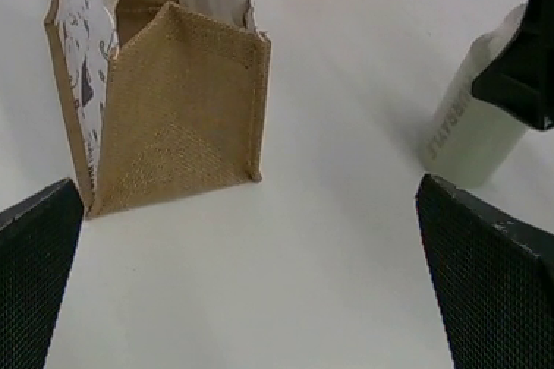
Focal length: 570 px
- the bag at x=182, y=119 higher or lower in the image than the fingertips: higher
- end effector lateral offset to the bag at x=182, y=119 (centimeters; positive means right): -5
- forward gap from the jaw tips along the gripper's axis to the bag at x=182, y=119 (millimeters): 188
